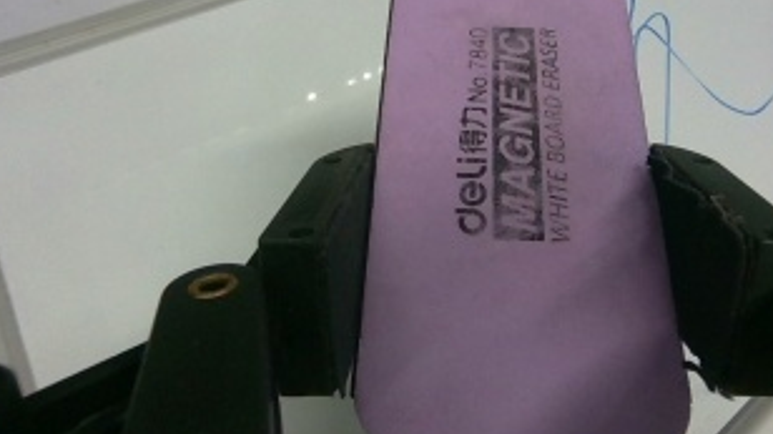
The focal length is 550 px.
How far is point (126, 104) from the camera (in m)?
0.195
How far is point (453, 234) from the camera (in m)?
0.090
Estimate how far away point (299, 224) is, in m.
0.074
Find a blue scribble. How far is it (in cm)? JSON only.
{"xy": [656, 26], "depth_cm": 25.2}
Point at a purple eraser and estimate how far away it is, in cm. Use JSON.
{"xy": [520, 367], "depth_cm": 8.2}
